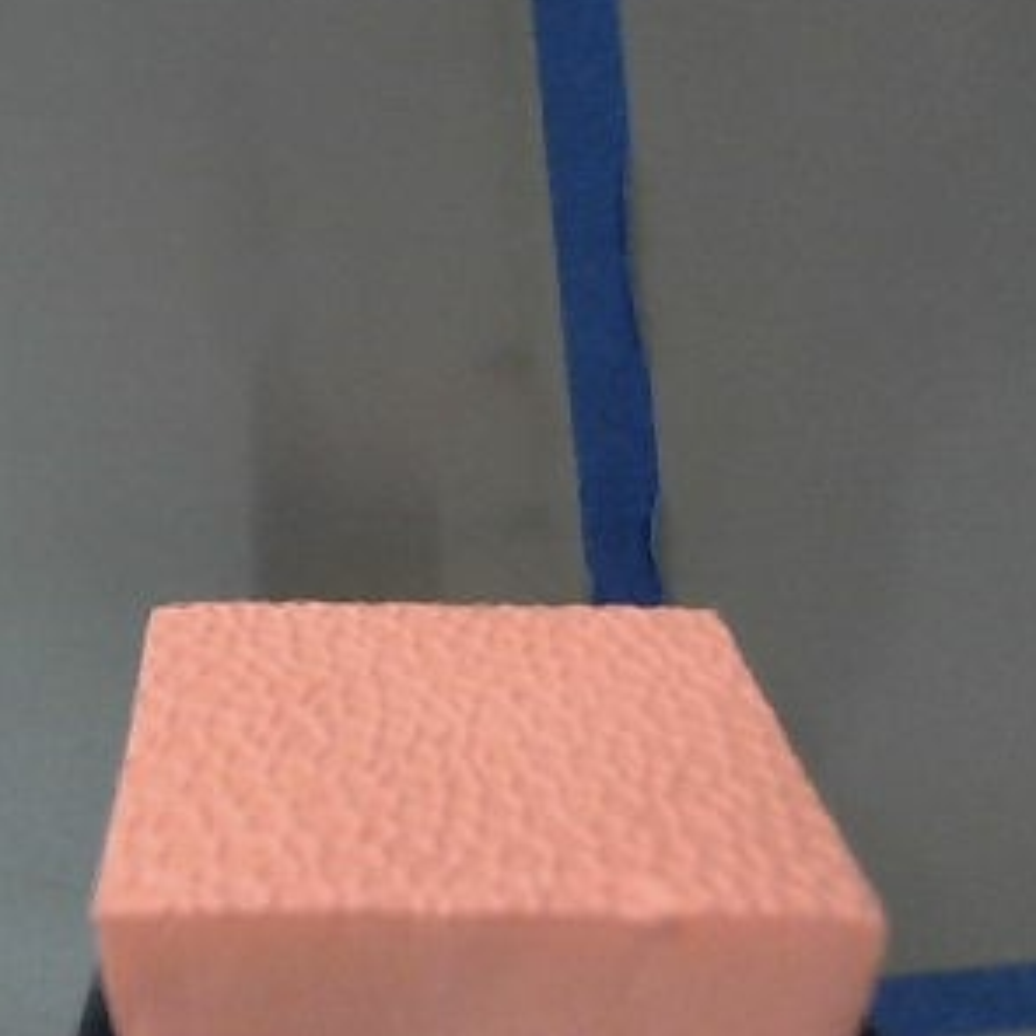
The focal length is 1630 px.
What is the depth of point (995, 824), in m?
0.204
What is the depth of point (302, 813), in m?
0.130
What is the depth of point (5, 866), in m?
0.208
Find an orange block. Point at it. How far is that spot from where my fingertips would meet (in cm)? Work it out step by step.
Where the fingertips would meet: pixel (452, 1013), depth: about 16.0 cm
Orange block: pixel (491, 929), depth: about 11.9 cm
Forward = object depth - fingertip depth = 11.9 - 16.0 = -4.1 cm
Right of the fingertips: about 0.0 cm
Down from the fingertips: about -2.1 cm
Distance = sqrt(forward^2 + right^2 + down^2) = sqrt((-4.1)^2 + 0.0^2 + (-2.1)^2) = 4.6 cm
